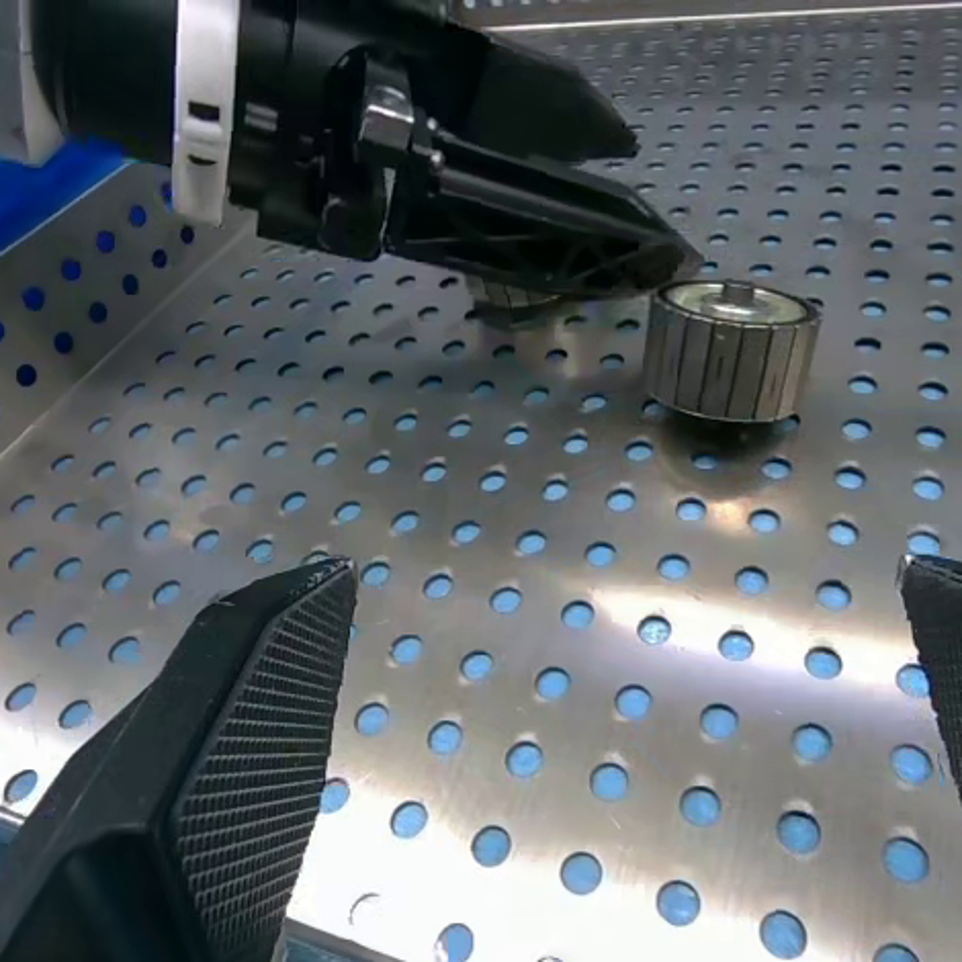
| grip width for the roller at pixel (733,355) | 4 centimetres |
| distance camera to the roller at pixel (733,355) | 18 centimetres |
